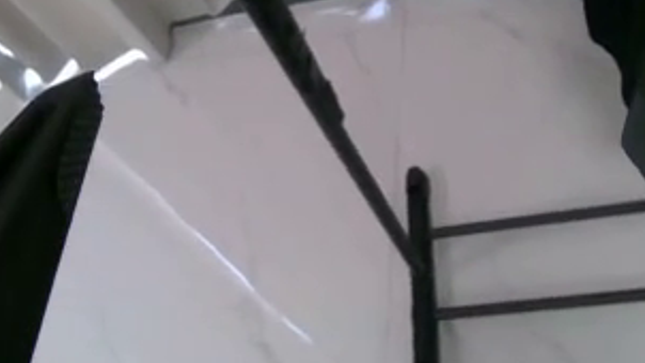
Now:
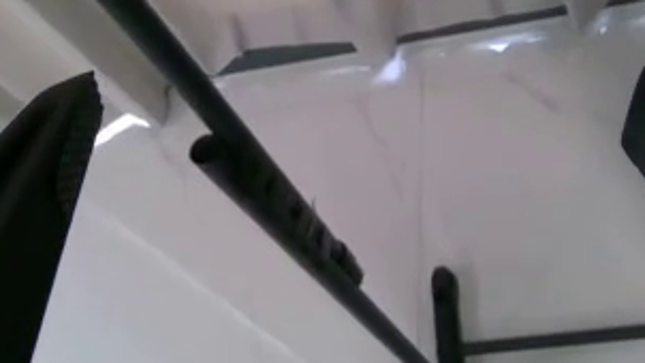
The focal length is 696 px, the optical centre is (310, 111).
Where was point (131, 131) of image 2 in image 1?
[137, 65]
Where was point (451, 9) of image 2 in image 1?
out of view
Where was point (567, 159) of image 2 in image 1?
[529, 78]
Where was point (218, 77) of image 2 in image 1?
[220, 18]
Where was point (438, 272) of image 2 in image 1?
[412, 171]
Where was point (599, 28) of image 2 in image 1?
out of view
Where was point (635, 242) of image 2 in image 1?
[586, 144]
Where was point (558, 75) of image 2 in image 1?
[525, 11]
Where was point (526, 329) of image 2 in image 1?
[489, 217]
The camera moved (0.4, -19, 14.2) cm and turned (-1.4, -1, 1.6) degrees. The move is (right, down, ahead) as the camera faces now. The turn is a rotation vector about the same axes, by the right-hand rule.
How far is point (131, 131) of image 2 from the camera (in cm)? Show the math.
Match in image 1: (137, 65)
Lens distortion: small
Corrected for the turn = (137, 65) rotated by (1.4, 1, -1.6) degrees = (148, 53)
Shift in y = 53 - 131 = -78 px
Pixels from centre = 53 - 111 = -58 px
Depth = (focal length × move down - pixels from centre × move ahead) / shift = (696 × (-19) - (-58) × 14.2) / (-78) = (-13224 - (-823.6)) / (-78) = -12400.4 / (-78) = 159.0 cm
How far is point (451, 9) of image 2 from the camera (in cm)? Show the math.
Match in image 1: out of view, so can't triangulate
Depth ≈ 136.7 cm
